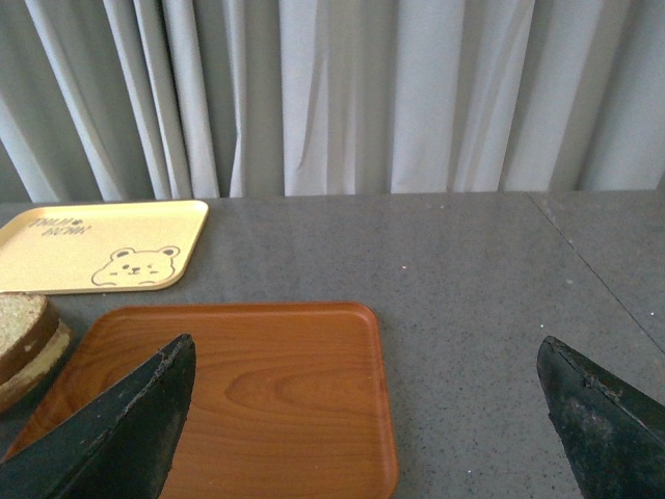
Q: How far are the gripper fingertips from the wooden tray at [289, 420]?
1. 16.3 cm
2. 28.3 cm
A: 2
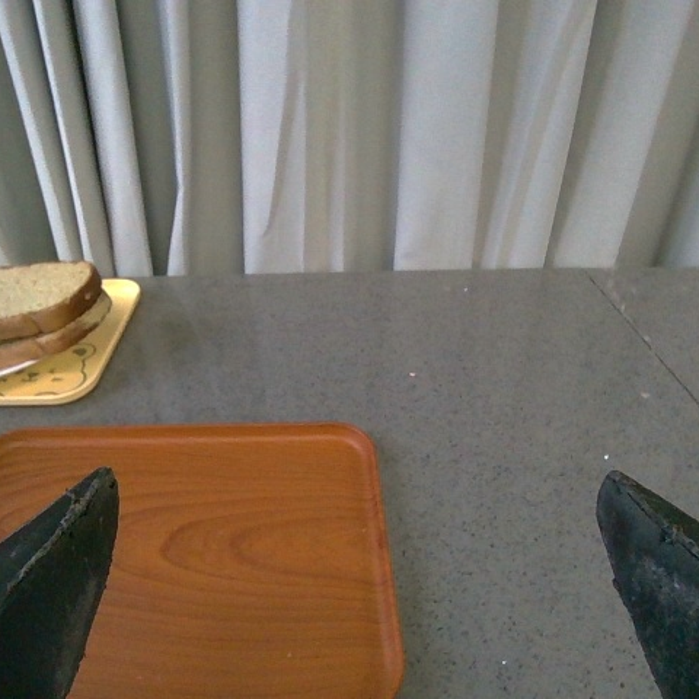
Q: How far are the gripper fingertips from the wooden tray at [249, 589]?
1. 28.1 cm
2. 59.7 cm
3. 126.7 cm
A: 1
